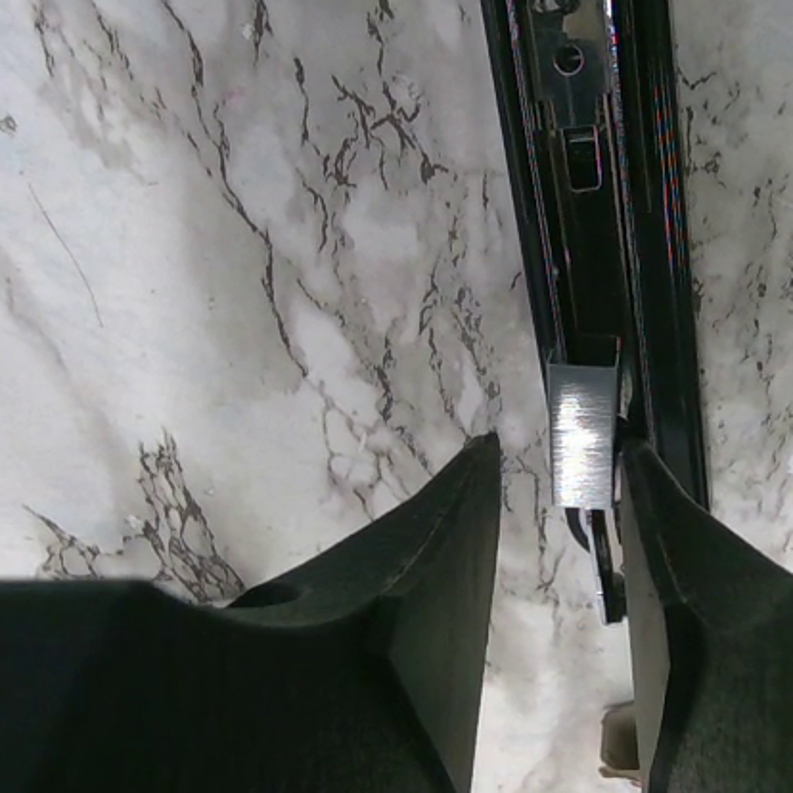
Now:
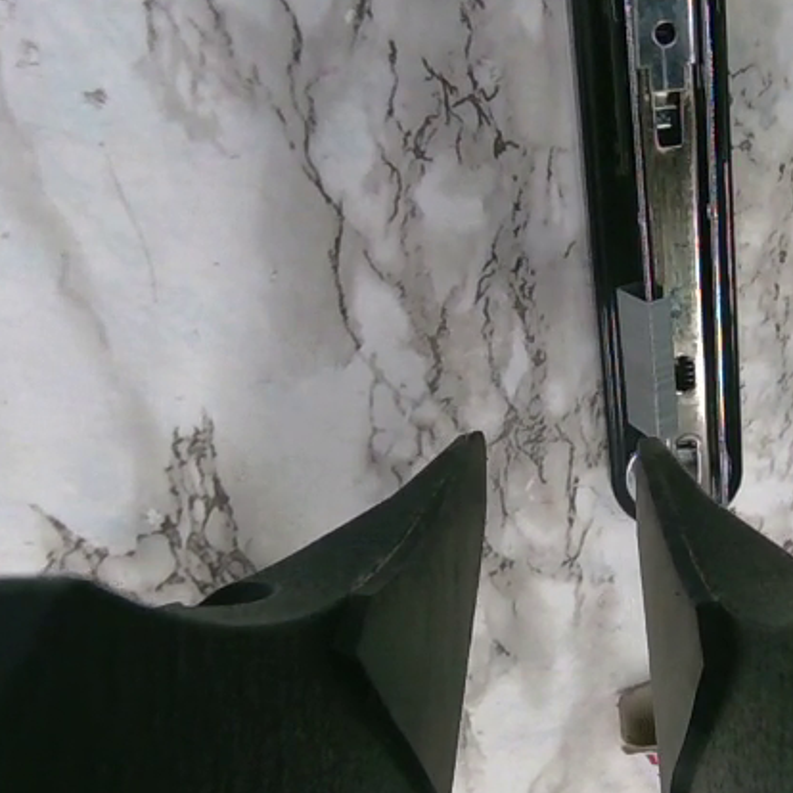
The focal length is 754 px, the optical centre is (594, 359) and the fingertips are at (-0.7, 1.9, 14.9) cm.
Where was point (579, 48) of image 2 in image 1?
[494, 65]
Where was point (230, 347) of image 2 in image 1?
[180, 371]
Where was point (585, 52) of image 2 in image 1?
[499, 71]
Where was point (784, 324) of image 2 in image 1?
[767, 363]
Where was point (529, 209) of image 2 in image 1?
[467, 238]
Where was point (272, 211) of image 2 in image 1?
[200, 239]
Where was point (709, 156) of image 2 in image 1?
[630, 197]
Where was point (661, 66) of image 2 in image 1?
[566, 97]
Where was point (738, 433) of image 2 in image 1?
[703, 480]
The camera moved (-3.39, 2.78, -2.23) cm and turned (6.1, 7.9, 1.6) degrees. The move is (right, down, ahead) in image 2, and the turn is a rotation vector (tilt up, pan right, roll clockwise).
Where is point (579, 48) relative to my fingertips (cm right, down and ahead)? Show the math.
In image 1: (494, 65)
Lens distortion: small
With the camera's turn undone = (494, 65) rotated by (-6.1, -7.9, -1.6) degrees = (384, 152)
Parallax in x = 384 - 579 = -195 px
Pixels from centre = 384 - 594 = -210 px
Depth = (focal length * move right - pixels from centre * move ahead) / parallax = (754 * (-3.39) - (-210) * (-2.23)) / (-195) = (-2556.06 - 468.3) / (-195) = -3024.36 / (-195) = 15.5 cm
Right of the camera = (x - centre x) * depth / focal length = (579 - 594) * 15.5 / 754 = -0.3 cm
Down from the camera = (y - centre y) * depth / focal length = (48 - 359) * 15.5 / 754 = -6.4 cm
From the fingertips = (right, down, depth) - fingertips = (-0.3, -6.4, 15.5) - (-0.7, 1.9, 14.9) = (0.4, -8.3, 0.6) cm
Between the fingers? no
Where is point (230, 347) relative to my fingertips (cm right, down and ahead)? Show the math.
In image 1: (180, 371)
Lens distortion: small
With the camera's turn undone = (180, 371) rotated by (-6.1, -7.9, -1.6) degrees = (30, 471)
Parallax in x = 30 - 230 = -200 px
Pixels from centre = 30 - 594 = -564 px
Depth = (focal length * move right - pixels from centre * move ahead) / parallax = (754 * (-3.39) - (-564) * (-2.23)) / (-200) = (-2556.06 - 1257.72) / (-200) = -3813.78 / (-200) = 19.1 cm
Right of the camera = (x - centre x) * depth / focal length = (230 - 594) * 19.1 / 754 = -9.2 cm
Down from the camera = (y - centre y) * depth / focal length = (347 - 359) * 19.1 / 754 = -0.3 cm
From the fingertips = (right, down, depth) - fingertips = (-9.2, -0.3, 19.1) - (-0.7, 1.9, 14.9) = (-8.5, -2.2, 4.2) cm
Between the fingers? no
